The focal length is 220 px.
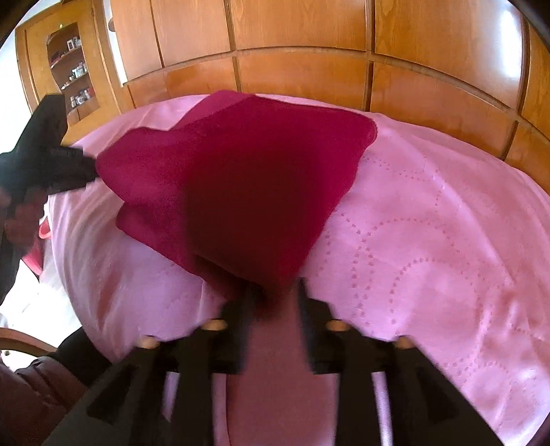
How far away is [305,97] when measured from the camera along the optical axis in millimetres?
536

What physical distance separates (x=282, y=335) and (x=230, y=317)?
0.250ft

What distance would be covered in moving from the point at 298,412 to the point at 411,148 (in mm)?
355

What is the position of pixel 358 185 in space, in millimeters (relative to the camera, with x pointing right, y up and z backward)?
(95, 43, -239)

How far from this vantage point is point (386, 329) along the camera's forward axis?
0.13 meters

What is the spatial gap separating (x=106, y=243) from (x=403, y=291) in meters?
0.31

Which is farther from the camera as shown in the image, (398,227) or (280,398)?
(398,227)

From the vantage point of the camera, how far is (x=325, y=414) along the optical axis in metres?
0.10

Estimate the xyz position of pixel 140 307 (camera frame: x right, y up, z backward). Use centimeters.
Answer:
(-11.9, -7.4, -15.9)

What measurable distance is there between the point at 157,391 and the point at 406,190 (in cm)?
28.0

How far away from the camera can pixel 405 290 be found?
0.497 feet

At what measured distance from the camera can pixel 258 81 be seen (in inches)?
21.63

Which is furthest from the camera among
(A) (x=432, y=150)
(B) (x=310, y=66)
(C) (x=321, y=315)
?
(B) (x=310, y=66)

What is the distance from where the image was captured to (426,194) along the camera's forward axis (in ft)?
0.73

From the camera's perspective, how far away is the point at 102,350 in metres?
0.13

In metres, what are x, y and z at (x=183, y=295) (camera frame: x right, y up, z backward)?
(-0.076, -0.061, -0.167)

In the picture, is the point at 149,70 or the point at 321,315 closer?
the point at 321,315

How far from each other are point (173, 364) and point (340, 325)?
0.221 feet

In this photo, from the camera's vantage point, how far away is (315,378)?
0.393ft

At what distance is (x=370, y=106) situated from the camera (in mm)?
465

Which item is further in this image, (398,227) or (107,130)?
(107,130)

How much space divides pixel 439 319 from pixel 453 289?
35 mm

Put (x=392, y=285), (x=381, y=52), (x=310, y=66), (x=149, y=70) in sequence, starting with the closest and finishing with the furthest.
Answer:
(x=392, y=285) < (x=381, y=52) < (x=310, y=66) < (x=149, y=70)
